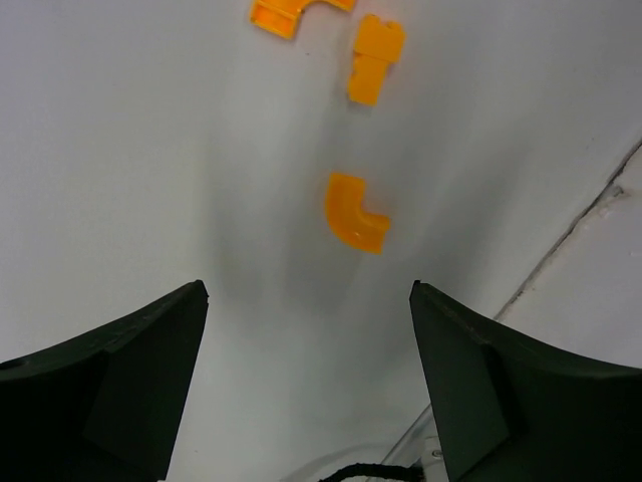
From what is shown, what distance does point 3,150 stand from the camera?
18.1 cm

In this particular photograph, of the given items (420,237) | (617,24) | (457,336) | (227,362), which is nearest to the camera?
(457,336)

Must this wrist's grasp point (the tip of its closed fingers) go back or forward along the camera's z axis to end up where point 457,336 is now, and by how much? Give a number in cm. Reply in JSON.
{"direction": "back", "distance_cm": 5.1}

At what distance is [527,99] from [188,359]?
0.513 feet

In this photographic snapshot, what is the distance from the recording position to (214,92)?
0.16 meters

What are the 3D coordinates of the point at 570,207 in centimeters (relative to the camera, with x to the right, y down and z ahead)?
(11.0, -1.5, 17.4)

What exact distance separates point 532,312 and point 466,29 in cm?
13.9

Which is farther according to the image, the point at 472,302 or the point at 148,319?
the point at 472,302

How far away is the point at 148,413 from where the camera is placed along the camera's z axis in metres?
0.10

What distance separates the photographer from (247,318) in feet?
0.76

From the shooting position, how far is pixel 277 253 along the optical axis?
0.663 ft

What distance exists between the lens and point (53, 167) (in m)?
0.18

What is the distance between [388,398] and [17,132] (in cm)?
25.3

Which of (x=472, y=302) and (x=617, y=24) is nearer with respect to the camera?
(x=617, y=24)

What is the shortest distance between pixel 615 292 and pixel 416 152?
0.12m

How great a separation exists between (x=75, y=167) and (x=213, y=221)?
0.07m

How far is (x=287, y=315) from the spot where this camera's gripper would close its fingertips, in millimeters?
82

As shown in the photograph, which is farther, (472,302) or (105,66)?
(472,302)

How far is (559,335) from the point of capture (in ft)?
0.68

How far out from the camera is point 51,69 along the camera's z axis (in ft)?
0.52

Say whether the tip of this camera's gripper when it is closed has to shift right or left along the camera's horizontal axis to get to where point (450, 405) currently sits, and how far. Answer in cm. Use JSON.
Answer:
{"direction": "right", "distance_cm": 4.0}

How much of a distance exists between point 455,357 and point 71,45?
17.9 centimetres

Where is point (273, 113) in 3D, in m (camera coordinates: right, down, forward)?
(-0.021, -0.053, 0.162)

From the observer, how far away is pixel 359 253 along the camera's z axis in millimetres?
198

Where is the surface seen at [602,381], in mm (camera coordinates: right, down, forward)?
(34, 17, 48)

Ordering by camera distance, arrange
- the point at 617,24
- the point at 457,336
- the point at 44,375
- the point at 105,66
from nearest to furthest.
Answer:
the point at 44,375
the point at 457,336
the point at 617,24
the point at 105,66

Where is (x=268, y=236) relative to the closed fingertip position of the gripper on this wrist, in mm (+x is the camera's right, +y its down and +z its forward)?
(-21, -21, 47)
